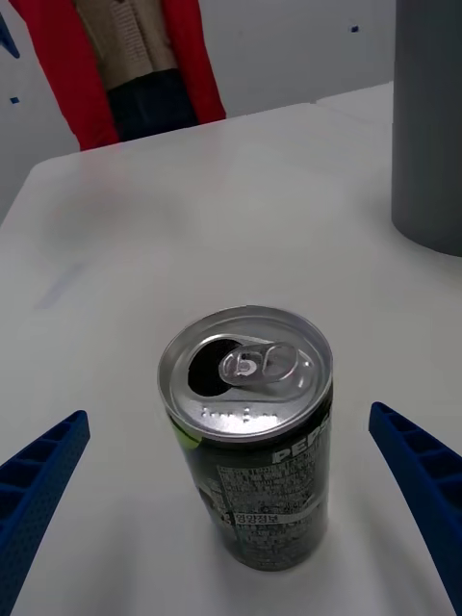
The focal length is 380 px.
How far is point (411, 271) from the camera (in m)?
0.307
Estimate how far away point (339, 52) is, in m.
1.358
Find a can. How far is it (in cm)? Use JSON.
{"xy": [250, 411], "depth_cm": 10.0}
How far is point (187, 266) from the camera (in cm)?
35.5
